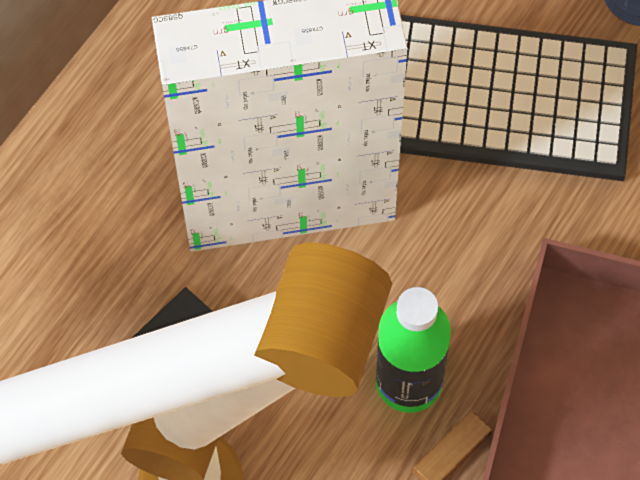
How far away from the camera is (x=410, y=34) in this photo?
1.687 m

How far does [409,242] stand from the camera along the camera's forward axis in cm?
162.2

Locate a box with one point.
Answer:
(283, 116)

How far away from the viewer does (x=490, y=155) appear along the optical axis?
1639 millimetres

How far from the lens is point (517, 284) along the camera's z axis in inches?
63.24

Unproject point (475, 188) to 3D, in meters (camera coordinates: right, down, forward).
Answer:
(0.133, -0.044, 1.642)

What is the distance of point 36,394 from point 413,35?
0.665 metres

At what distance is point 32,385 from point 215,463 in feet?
1.108

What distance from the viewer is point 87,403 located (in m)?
1.118

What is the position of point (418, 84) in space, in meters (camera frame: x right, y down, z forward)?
(0.085, -0.134, 1.663)

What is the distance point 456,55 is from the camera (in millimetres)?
1675

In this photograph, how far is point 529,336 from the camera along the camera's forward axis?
1.584 meters

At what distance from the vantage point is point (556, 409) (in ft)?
5.114

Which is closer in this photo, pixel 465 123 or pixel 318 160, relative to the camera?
pixel 318 160

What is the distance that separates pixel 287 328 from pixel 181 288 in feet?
1.783

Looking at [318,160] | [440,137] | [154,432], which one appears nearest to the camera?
[154,432]

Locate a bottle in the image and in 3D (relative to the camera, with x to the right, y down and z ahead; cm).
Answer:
(412, 351), at (7.0, 8.4, 144.7)

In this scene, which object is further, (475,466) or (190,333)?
(475,466)

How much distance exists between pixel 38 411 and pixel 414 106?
621 millimetres
